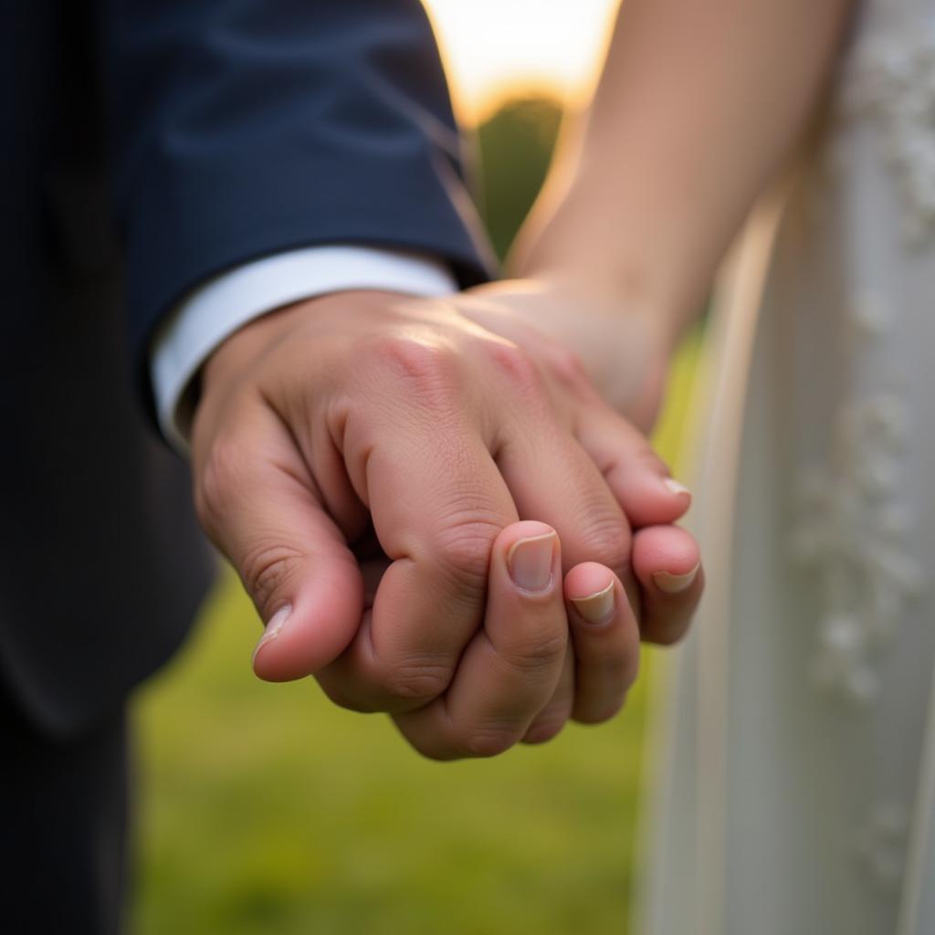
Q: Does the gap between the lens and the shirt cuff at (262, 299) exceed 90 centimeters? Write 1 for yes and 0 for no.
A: 0
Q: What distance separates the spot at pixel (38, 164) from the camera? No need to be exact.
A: 42 centimeters.
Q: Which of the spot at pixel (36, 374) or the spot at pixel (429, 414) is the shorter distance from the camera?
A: The spot at pixel (429, 414).
